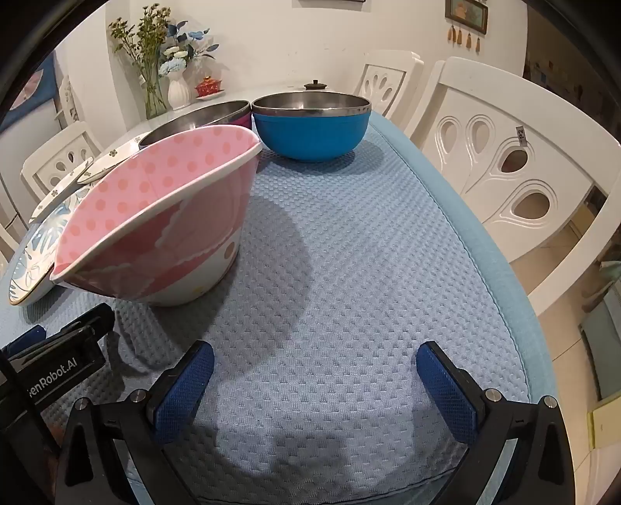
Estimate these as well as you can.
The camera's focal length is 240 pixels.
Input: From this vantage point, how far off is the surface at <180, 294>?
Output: 107 millimetres
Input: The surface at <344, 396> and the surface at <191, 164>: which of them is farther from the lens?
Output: the surface at <191, 164>
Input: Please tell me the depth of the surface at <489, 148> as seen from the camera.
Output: 184 millimetres
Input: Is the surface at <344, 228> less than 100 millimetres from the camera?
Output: no
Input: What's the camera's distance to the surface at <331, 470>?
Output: 73 millimetres
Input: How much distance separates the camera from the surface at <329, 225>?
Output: 160 millimetres
